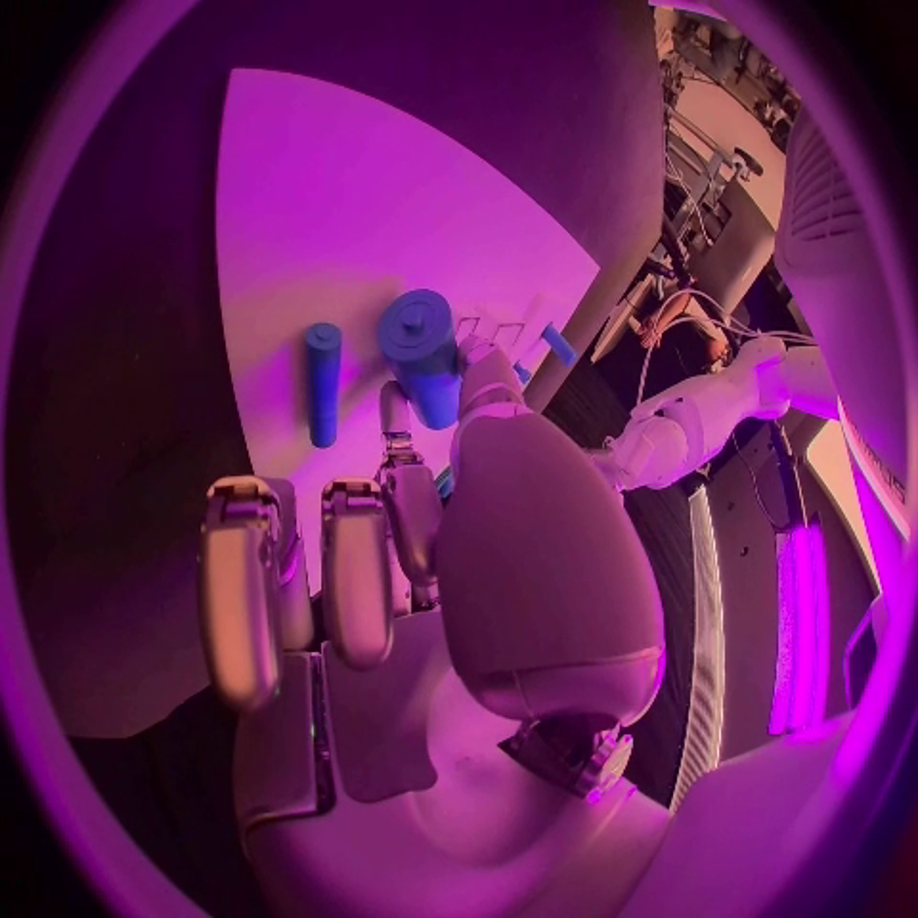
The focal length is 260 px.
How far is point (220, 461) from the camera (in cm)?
9.0
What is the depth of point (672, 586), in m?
1.299
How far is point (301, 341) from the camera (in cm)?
8.9
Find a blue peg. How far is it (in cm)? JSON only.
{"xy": [322, 379], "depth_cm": 9.1}
